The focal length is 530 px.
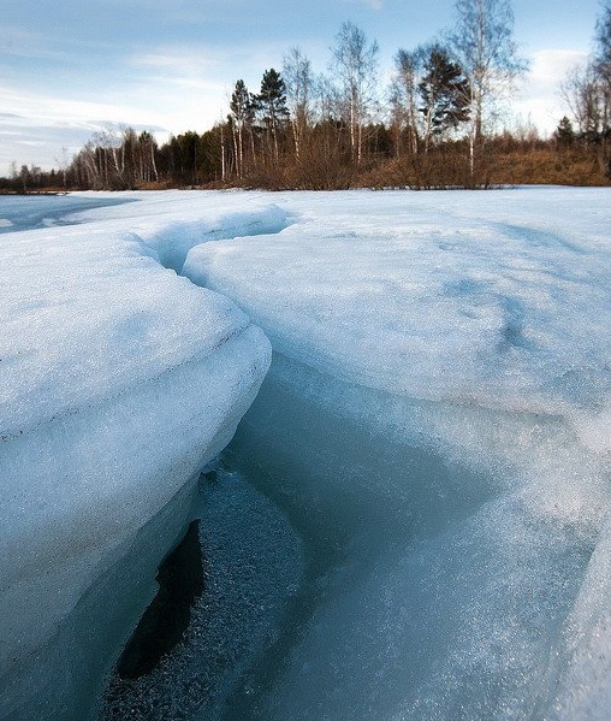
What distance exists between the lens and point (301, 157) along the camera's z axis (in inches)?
557

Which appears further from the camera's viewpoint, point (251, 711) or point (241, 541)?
point (241, 541)

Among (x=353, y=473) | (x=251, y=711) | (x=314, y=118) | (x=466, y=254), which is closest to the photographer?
(x=251, y=711)

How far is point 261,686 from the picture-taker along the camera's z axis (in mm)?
1004

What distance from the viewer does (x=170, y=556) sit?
139 centimetres

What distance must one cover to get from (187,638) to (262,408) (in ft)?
2.58

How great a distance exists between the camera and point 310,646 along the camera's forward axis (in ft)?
3.46

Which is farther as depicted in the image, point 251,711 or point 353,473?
point 353,473

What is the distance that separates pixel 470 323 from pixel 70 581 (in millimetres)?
1292

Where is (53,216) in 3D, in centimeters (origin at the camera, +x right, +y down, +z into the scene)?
(-436, -250, 901)

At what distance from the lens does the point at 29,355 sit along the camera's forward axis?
113cm

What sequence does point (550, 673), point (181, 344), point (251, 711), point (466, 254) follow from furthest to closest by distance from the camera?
point (466, 254) → point (181, 344) → point (251, 711) → point (550, 673)

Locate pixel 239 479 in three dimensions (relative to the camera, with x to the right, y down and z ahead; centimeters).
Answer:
(-21, 37, 164)

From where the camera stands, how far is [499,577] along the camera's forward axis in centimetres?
105

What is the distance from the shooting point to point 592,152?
17526mm

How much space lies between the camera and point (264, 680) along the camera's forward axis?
1.02 meters

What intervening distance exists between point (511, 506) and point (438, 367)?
0.41 metres

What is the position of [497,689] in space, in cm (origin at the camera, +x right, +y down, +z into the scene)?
(30, 52, 85)

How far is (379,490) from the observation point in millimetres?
1405

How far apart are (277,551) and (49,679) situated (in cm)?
56

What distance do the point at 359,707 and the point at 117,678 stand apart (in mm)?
514

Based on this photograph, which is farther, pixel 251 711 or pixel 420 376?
pixel 420 376

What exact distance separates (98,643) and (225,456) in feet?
2.43
